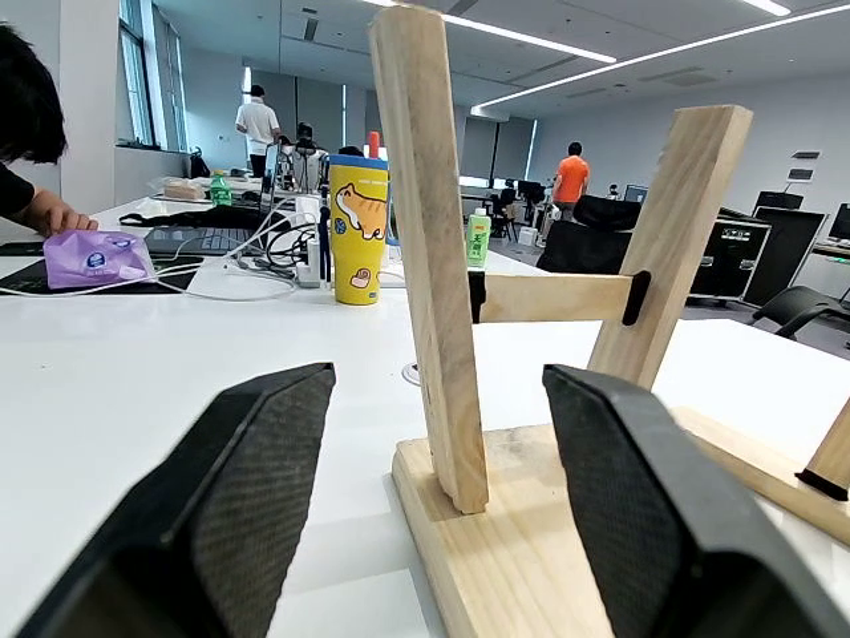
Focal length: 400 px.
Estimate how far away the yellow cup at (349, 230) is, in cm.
59.3
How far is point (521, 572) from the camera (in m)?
0.18
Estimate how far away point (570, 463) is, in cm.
8.5
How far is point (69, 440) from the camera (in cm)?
26.4
